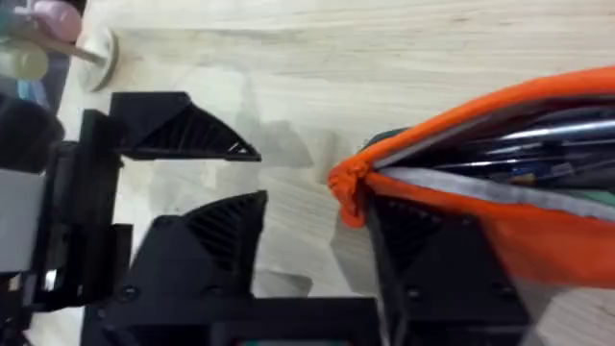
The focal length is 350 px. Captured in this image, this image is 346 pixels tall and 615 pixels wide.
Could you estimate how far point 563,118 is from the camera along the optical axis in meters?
0.18

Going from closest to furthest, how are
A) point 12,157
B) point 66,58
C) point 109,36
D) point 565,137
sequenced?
point 565,137 < point 12,157 < point 109,36 < point 66,58

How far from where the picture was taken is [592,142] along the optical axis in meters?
0.18

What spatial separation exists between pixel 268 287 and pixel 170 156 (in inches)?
5.99

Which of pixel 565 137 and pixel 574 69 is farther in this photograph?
pixel 574 69

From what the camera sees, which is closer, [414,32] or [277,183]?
[414,32]

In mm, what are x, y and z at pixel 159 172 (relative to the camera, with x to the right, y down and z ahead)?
(-187, 5, 433)

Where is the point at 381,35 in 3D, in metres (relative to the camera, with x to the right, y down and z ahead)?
(0.059, -0.114, 0.300)

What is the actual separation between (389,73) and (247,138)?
15.8 centimetres

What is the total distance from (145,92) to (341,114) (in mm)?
156

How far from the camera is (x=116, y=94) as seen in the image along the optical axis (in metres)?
0.23

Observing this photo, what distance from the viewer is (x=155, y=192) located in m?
0.43

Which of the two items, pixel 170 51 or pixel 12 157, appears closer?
pixel 12 157

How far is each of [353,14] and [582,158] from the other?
0.22 m

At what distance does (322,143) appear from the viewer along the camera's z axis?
1.034 feet

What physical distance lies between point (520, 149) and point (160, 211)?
0.38 m

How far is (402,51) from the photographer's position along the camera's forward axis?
28.7 centimetres

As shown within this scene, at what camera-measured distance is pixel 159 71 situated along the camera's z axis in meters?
0.47

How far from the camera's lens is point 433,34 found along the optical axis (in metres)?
0.28

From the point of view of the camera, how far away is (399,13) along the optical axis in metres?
0.29

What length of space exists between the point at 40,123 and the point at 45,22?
0.35 m

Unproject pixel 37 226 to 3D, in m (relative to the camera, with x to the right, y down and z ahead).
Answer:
(-0.161, 0.034, 0.206)

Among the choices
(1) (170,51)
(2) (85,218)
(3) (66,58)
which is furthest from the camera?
(3) (66,58)
